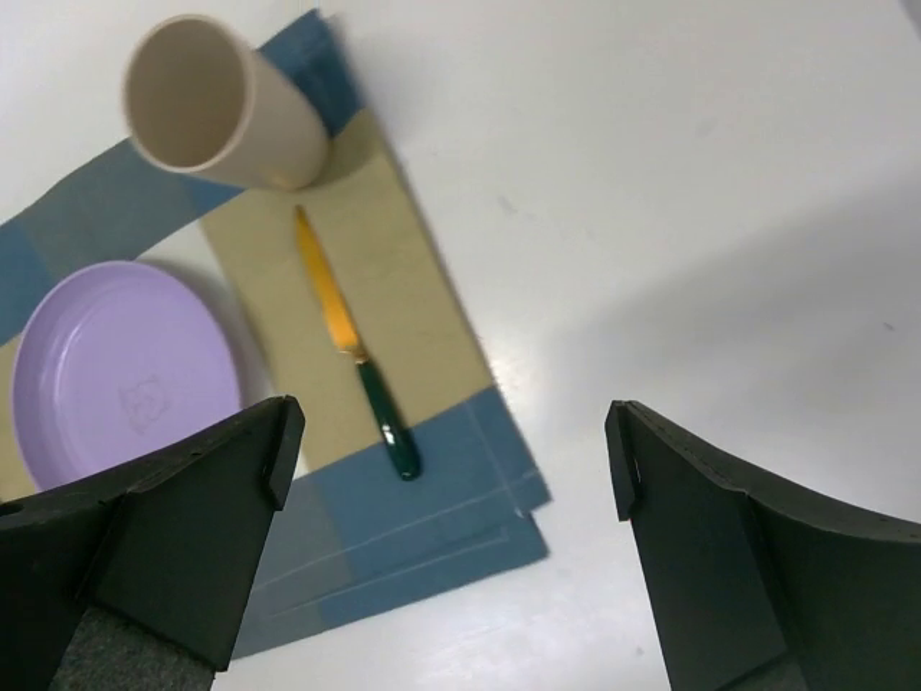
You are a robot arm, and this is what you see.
[INFO] the knife at <353, 347> horizontal side vs hand: left
[INFO] camera depth of the knife at <353, 347> (inches): 14.5
